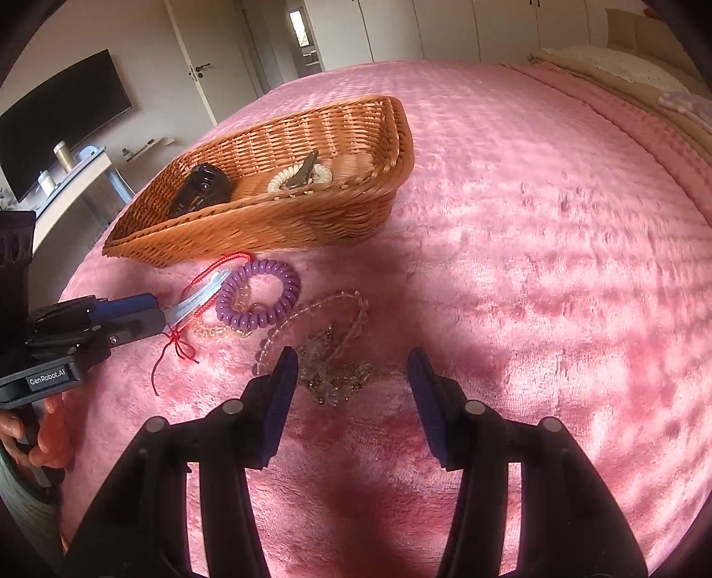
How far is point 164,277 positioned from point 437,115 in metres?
0.401

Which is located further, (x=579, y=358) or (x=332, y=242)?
(x=332, y=242)

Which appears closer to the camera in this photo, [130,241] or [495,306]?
[495,306]

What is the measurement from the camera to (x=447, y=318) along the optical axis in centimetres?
13.7

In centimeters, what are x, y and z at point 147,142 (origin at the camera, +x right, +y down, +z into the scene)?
(-142.0, -100.4, 126.1)

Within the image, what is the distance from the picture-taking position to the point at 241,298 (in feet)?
0.576

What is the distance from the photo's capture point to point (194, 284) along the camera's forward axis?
199 millimetres

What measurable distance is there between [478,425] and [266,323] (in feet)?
0.418

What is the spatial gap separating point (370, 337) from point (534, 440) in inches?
3.70

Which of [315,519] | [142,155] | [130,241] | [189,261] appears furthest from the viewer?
[142,155]

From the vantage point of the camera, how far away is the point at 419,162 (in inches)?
9.55

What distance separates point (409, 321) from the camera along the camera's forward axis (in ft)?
0.464

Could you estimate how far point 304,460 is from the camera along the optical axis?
10.5 centimetres

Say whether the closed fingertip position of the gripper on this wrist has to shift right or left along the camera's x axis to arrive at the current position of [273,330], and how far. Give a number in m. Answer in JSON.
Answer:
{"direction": "left", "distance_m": 0.048}

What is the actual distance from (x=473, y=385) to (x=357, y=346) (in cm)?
6.1

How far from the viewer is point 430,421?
82mm

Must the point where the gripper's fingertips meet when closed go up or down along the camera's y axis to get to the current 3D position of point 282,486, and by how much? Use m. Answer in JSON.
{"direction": "down", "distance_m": 0.054}

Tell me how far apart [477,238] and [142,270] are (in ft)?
1.069

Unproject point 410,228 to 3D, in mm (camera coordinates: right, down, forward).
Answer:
(39, -43, 187)

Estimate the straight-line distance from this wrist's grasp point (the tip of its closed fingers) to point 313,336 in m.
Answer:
0.032

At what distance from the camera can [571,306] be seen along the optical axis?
0.121 meters

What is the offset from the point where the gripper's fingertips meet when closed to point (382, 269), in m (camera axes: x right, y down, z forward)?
(0.015, -0.048, 0.038)

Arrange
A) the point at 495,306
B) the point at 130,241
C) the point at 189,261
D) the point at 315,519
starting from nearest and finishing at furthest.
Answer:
the point at 315,519 → the point at 495,306 → the point at 130,241 → the point at 189,261

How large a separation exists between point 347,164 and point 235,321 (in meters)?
0.185

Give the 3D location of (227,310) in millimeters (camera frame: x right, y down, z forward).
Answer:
(-78, 13, 156)

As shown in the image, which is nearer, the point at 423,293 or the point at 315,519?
the point at 315,519

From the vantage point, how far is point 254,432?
0.235ft
